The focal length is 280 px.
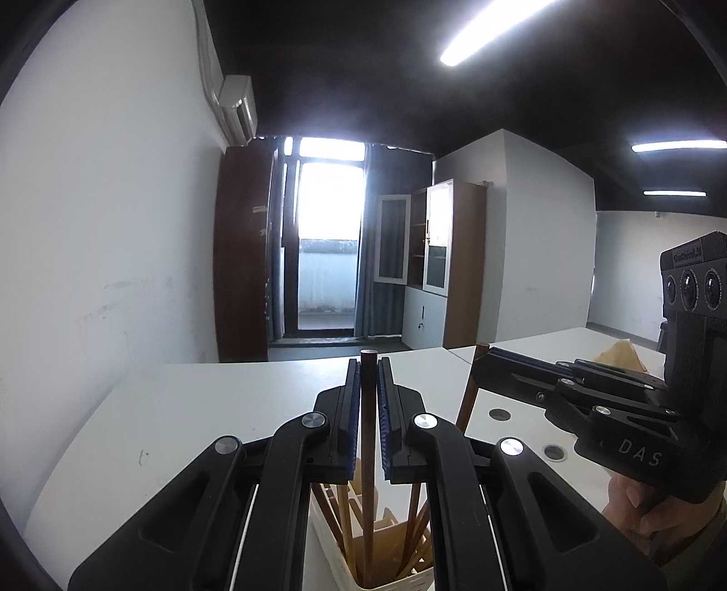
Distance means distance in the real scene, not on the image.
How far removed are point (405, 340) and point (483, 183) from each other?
1836 millimetres

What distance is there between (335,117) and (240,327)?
88.09 inches

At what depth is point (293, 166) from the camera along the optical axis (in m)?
2.86

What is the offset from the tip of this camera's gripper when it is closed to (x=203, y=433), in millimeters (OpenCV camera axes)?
(-341, 246, 331)

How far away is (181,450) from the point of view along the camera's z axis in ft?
1.28

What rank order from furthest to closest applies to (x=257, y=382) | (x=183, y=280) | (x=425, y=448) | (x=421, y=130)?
(x=421, y=130), (x=183, y=280), (x=257, y=382), (x=425, y=448)

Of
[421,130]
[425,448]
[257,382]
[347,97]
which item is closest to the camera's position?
[425,448]

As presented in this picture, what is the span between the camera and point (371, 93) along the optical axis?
2.07m

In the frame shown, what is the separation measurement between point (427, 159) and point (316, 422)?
3.51 meters

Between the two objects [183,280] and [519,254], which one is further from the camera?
[519,254]

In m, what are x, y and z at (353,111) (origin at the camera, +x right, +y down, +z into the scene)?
(-0.126, -1.869, 2.332)

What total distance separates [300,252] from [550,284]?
2.70m

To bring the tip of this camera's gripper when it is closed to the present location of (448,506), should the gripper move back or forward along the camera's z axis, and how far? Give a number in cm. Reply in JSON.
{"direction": "back", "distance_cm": 8.2}

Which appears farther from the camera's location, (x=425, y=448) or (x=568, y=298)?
(x=568, y=298)

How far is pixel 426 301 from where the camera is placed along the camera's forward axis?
2.61 metres

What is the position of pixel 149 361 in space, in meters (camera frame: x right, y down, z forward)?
(-0.892, 0.258, 0.870)

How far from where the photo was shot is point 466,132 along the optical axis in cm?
251.1

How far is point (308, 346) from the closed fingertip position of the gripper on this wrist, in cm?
291.2

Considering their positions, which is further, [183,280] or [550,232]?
[550,232]

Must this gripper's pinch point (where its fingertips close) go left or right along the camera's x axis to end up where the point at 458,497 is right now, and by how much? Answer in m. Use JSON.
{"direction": "right", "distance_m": 0.022}

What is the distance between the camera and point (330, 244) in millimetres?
3183

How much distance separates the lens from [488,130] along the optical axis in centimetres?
237.5

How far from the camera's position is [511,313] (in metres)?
2.19

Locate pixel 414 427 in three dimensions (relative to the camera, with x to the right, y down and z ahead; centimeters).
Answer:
(1.5, 4.1, 8.1)

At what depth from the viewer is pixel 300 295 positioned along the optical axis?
10.623ft

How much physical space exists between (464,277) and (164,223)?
221.1 cm

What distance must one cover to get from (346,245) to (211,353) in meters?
1.96
